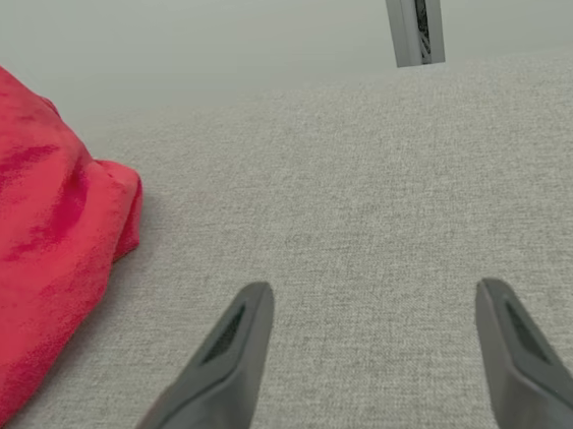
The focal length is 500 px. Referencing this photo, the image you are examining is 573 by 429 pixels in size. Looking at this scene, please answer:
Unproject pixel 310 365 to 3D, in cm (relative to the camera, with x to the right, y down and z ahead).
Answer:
(0.8, 5.0, 16.9)

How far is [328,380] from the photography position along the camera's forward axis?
162mm

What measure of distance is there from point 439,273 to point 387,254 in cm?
2.4

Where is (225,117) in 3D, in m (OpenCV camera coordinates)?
(-0.041, -0.068, 0.360)

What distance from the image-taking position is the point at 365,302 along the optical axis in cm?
18.2

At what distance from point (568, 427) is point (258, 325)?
2.13 inches

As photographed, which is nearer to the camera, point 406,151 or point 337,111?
point 406,151

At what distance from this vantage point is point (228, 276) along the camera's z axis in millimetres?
215

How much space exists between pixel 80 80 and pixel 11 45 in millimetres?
99

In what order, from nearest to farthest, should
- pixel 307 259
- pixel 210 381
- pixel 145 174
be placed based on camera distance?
pixel 210 381, pixel 307 259, pixel 145 174

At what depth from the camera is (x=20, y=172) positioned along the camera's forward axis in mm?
238

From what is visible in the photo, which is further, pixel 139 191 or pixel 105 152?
pixel 105 152

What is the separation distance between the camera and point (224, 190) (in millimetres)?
271

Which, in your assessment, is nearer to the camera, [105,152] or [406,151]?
[406,151]

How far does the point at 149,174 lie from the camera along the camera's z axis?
1.019 ft

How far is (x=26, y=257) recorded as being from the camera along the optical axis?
216mm

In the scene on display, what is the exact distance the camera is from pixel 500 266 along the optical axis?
0.578 ft

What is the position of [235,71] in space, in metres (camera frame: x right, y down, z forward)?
(-0.067, -0.195, 0.702)

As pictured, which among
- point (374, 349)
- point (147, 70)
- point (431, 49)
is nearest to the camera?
point (374, 349)

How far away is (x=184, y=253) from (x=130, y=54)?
0.566m

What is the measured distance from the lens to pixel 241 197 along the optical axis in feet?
0.856
